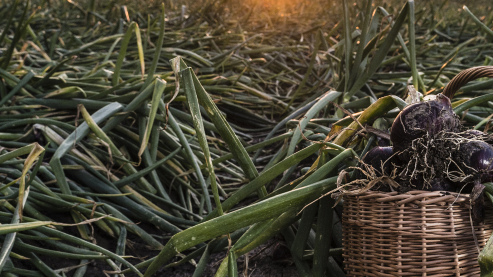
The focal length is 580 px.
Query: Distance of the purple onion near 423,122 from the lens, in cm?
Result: 63.2
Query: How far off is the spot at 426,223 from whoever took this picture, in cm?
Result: 58.7
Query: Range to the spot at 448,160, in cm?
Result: 61.4
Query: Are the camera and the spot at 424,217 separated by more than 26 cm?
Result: yes
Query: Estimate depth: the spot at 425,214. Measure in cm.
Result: 58.6
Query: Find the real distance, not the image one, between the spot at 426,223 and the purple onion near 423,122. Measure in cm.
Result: 11.1
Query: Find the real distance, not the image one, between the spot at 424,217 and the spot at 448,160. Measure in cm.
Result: 6.9
